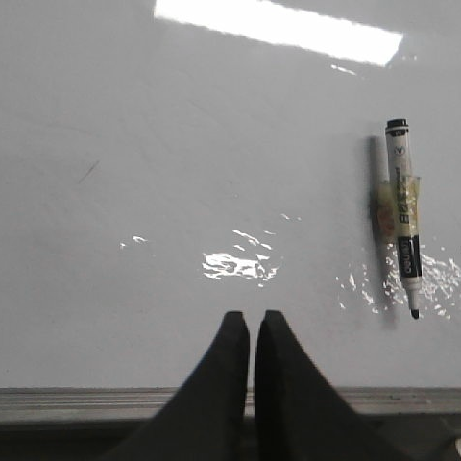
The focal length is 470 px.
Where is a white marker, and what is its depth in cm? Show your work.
Position in the image: (403, 182)
Edge pixels: (397, 119), (418, 317)
Span in the image = √((418 - 397)² + (317 - 119)²) = 199 px
Physical span ≈ 13.2 cm
Distance from the camera = focal length × physical span / span in the image = 470 × 13.2 / 199 = 31.2 cm
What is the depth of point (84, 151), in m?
0.274
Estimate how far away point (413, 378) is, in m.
0.347
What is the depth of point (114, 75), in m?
0.280
